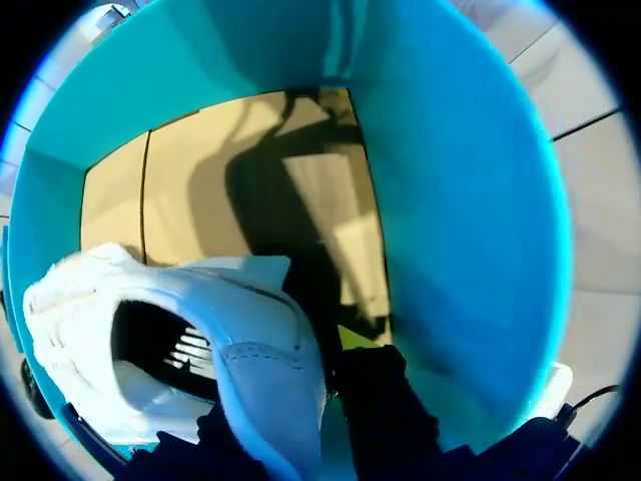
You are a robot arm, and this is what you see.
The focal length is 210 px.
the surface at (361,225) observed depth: 15.9 centimetres.
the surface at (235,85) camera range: 13.9 centimetres.
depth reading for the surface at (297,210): 15.7 centimetres.
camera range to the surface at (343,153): 16.1 centimetres.
